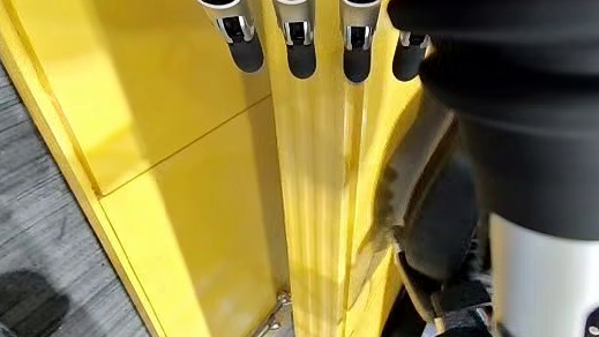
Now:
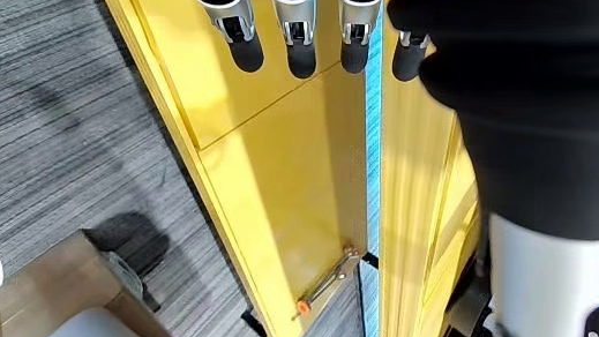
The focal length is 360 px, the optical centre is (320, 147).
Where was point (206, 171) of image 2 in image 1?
[109, 218]
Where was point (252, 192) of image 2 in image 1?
[167, 239]
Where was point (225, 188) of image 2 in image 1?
[134, 237]
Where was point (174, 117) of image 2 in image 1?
[69, 158]
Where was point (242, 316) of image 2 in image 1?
out of view
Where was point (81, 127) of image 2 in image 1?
out of view
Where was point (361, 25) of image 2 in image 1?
on the gripper
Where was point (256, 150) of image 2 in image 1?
[172, 193]
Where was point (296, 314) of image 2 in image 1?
out of view
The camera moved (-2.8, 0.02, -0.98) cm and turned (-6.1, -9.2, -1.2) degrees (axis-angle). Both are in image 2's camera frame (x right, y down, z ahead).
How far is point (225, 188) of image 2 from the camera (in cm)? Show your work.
Same point in image 1: (134, 237)
Lens distortion: small
Corrected for the turn = (134, 237) rotated by (6.1, 9.2, 1.2) degrees = (204, 190)
Shift in x = 204 - 225 = -21 px
Pixels from centre = 204 - 320 = -116 px
Depth = (focal length × move right - pixels from centre × move ahead) / shift = (360 × (-2.8) - (-116) × (-0.98)) / (-21) = (-1008 - 113.68) / (-21) = -1121.68 / (-21) = 53.4 cm
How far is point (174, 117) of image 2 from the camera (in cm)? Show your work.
Same point in image 1: (69, 158)
Lens distortion: small
Corrected for the turn = (69, 158) rotated by (6.1, 9.2, 1.2) degrees = (147, 116)
Shift in x = 147 - 174 = -27 px
Pixels from centre = 147 - 320 = -173 px
Depth = (focal length × move right - pixels from centre × move ahead) / shift = (360 × (-2.8) - (-173) × (-0.98)) / (-27) = (-1008 - 169.54) / (-27) = -1177.54 / (-27) = 43.6 cm
